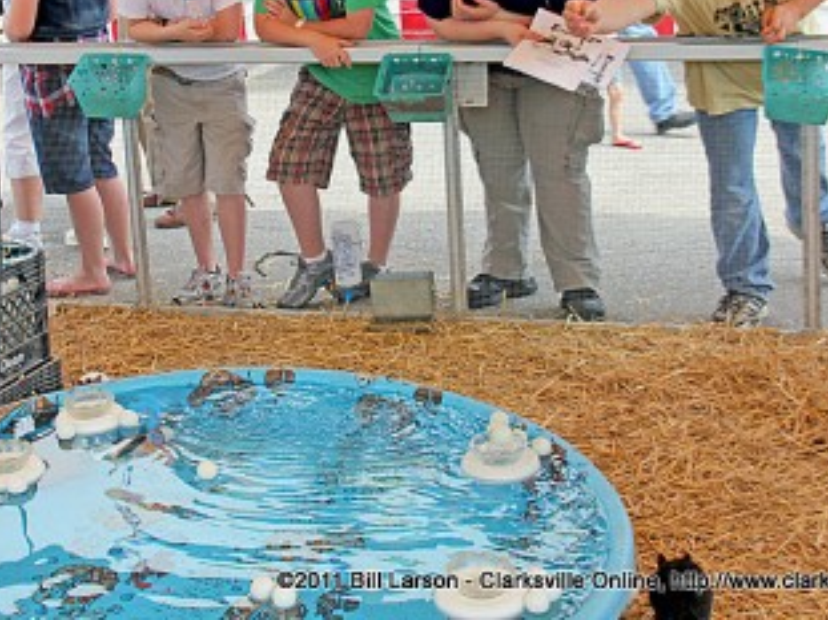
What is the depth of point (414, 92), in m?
5.418
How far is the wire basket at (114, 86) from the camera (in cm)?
575.4
